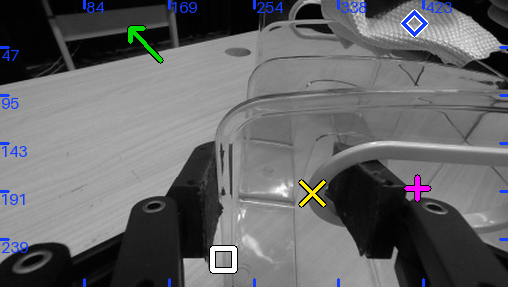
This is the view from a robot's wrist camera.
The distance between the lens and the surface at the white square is 18.2 cm.
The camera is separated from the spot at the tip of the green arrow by 181.1 cm.
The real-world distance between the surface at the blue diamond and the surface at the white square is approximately 21.5 cm.
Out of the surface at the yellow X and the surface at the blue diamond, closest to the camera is the surface at the yellow X.
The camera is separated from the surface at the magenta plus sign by 24.7 cm.
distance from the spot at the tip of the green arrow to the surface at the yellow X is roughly 210.1 cm
